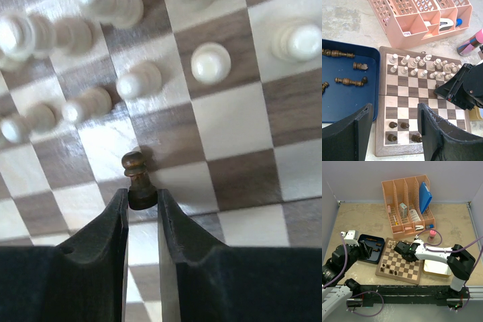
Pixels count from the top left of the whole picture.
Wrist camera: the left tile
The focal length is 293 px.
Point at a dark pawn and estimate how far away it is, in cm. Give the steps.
Location: (138, 176)
Opposite edges: (135, 151), (145, 209)
Span in the image = √((145 - 135)² + (209 - 151)²) = 59 px
Real span ≈ 2.9 cm
Distance = focal length · real span / span in the image = 293 · 2.9 / 59 = 14.4 cm
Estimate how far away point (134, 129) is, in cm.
14.4
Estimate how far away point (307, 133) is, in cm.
12.5
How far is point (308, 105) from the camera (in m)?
0.12
